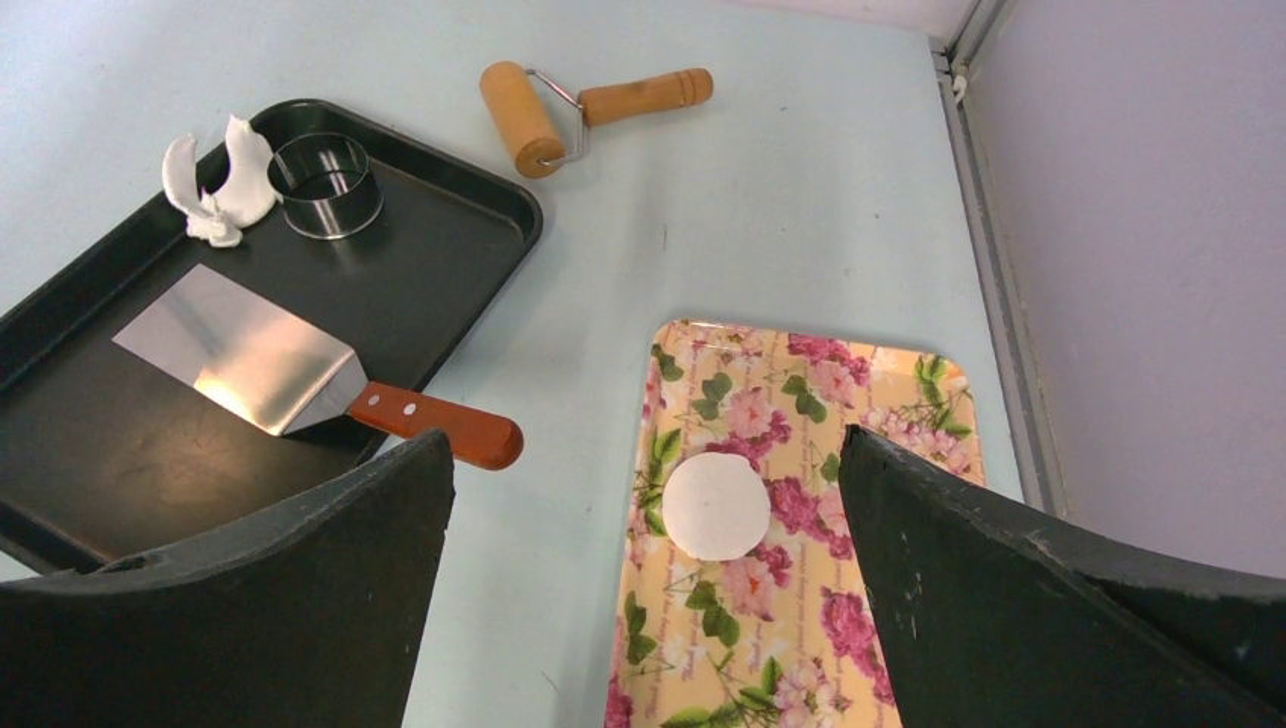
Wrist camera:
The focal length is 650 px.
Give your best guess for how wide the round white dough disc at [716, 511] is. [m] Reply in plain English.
Probably around 0.064 m.

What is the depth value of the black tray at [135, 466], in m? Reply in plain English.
Depth: 0.375 m.

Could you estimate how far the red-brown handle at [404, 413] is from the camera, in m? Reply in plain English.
Depth: 0.336 m.

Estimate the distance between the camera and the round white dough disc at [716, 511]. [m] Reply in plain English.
I'd say 0.385 m.

